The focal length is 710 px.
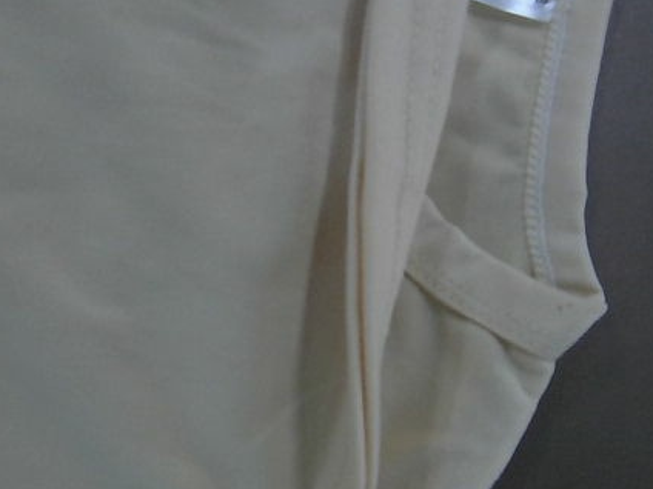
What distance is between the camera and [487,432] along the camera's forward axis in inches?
6.94

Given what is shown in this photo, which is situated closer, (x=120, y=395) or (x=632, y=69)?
(x=120, y=395)

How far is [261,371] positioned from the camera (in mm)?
171

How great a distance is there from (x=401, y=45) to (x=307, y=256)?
6.1 cm

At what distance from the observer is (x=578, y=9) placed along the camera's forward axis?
19.6cm

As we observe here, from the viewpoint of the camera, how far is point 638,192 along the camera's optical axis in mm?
193

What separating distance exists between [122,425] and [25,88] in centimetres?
8.4

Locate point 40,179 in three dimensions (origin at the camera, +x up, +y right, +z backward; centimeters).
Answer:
(1.6, -6.9, -17.3)

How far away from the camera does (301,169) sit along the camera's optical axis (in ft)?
0.58

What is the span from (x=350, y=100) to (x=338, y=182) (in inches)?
0.82

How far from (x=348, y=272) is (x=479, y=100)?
5.8 centimetres

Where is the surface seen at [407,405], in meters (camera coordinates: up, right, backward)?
(-0.040, 0.020, -0.176)

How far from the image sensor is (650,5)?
199 millimetres

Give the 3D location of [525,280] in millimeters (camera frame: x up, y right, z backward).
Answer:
(-9, 51, -183)

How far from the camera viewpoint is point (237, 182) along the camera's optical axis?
6.89 inches

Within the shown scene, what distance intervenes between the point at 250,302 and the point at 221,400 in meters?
0.03

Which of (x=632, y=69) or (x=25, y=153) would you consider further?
(x=632, y=69)

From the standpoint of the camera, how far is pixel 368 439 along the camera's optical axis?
171 mm

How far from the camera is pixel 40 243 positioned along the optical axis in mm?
171

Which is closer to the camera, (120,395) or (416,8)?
(120,395)

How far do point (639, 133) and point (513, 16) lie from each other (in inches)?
1.84
